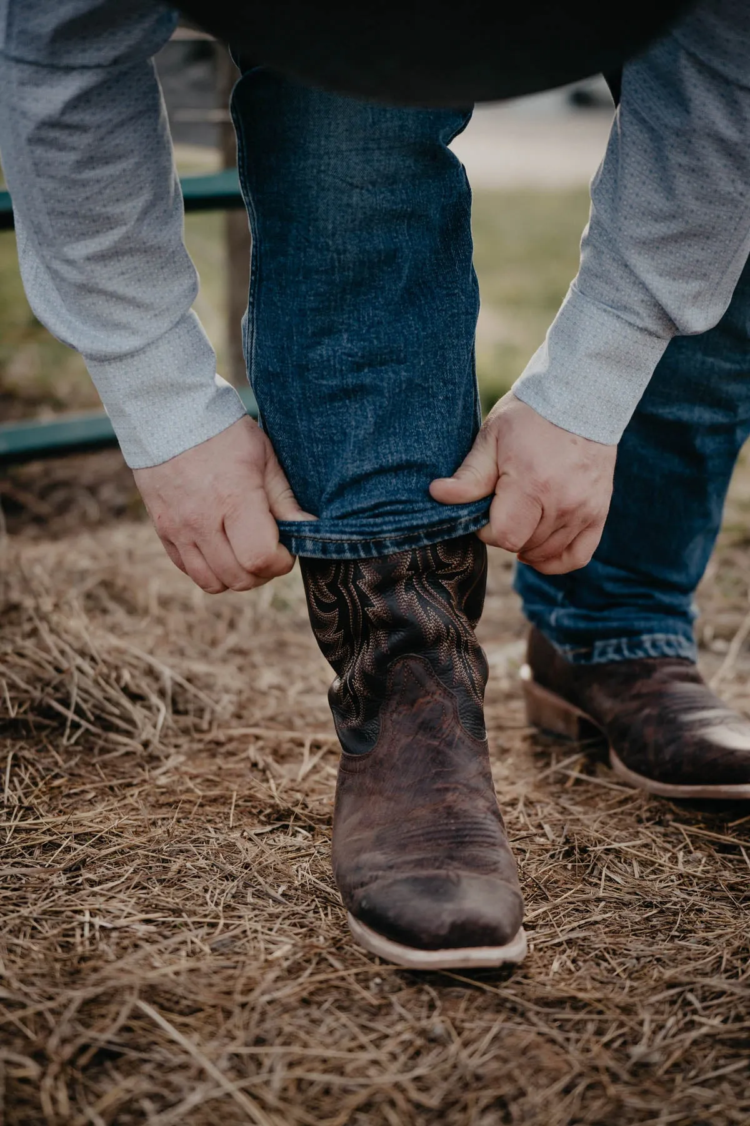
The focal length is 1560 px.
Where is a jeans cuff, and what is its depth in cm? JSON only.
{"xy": [369, 543], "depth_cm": 107.3}
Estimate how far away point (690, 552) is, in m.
1.36
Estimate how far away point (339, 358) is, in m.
1.07
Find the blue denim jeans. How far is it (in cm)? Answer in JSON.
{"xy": [360, 311], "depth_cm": 107.0}
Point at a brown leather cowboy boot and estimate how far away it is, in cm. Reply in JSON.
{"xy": [415, 758], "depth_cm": 108.8}
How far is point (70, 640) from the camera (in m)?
1.40
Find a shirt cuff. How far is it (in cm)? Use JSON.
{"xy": [165, 395], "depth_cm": 107.0}
